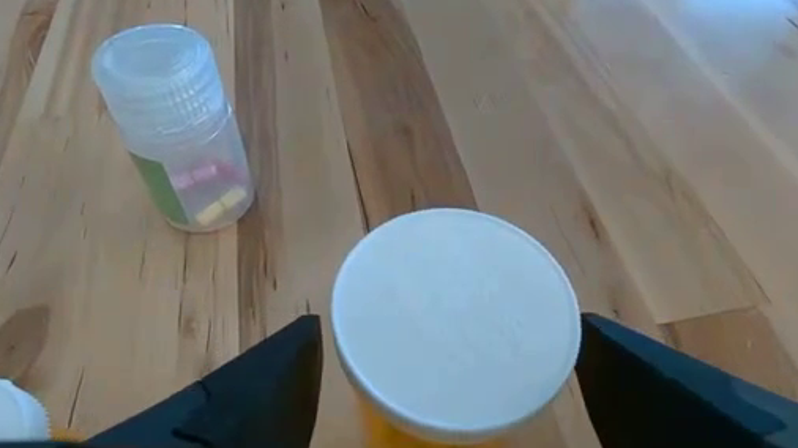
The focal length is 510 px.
Prompt: What gripper opening do I need for the white cap @ column 454, row 309? Don't use digits.
Response: Four centimetres

